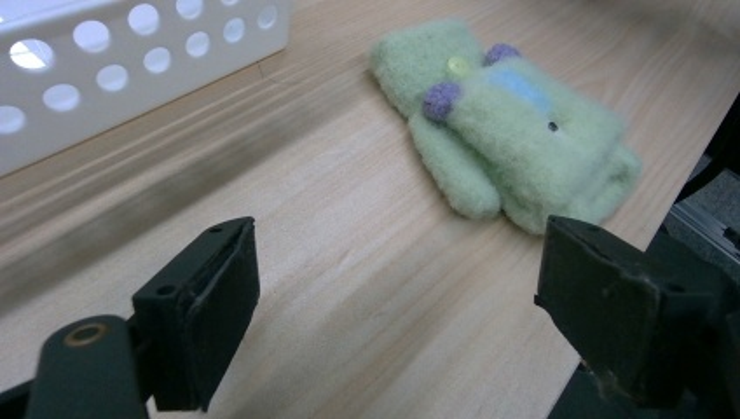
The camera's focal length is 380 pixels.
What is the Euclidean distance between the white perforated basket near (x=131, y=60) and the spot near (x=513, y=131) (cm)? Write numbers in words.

Thirteen centimetres

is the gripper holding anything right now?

No, the jaws are open with nothing between them.

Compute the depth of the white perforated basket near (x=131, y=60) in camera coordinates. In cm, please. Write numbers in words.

Twelve centimetres

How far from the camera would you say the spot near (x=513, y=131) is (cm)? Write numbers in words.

Thirteen centimetres

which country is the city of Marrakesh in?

Marrakesh is in Morocco.

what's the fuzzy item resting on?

It's lying on a light wood-grain tabletop.

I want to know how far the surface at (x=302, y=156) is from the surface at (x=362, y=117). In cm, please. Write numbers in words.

Three centimetres

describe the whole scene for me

Two dark gripper jaws are open over a light wood-grain table. A fuzzy pale green item with purple bits and a light blue patch lies near the table's right edge, and part of a white container with round holes is at the upper left. The floor and some dark shapes show past the table edge on the right.

